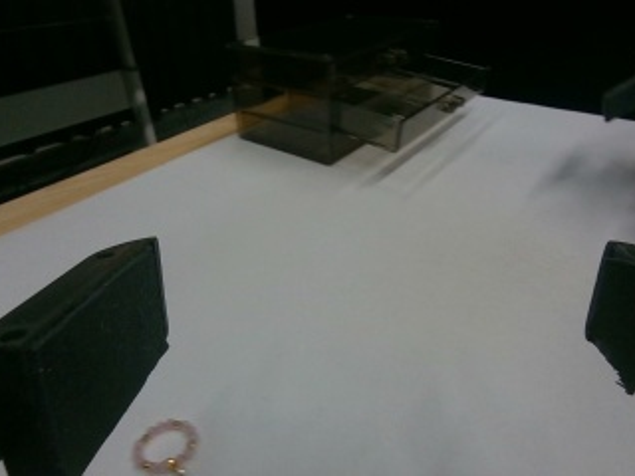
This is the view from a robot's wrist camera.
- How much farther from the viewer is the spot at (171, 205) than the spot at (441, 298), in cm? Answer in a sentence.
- From the viewpoint, the spot at (171, 205) is farther than the spot at (441, 298) by approximately 10.4 cm.
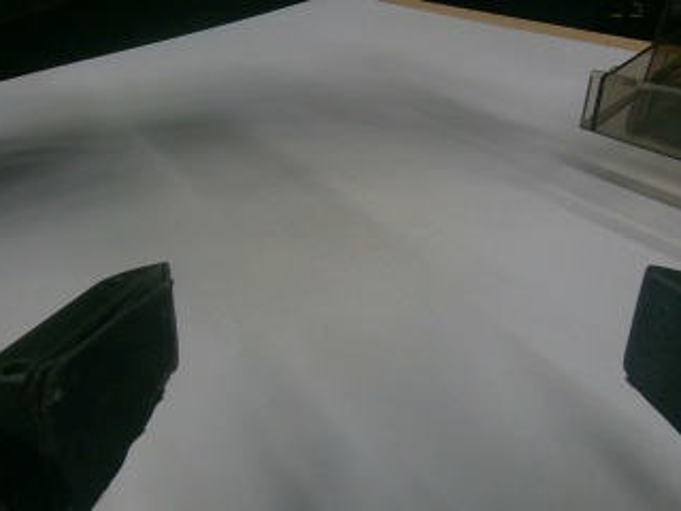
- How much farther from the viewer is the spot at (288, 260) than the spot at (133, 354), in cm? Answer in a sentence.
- From the viewpoint, the spot at (288, 260) is farther than the spot at (133, 354) by approximately 15.5 cm.
